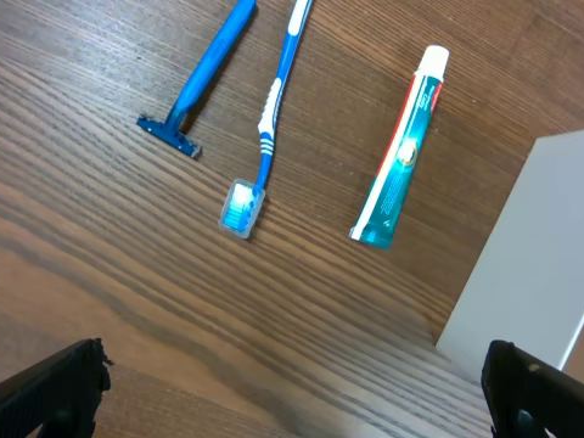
If the photo is cropped starting at the lower edge, would the blue toothbrush at (245, 196) be removed before the blue razor at (164, 129)? yes
If the items were listed from top to bottom as they appear in the image, would the blue toothbrush at (245, 196) come after the blue razor at (164, 129)? yes
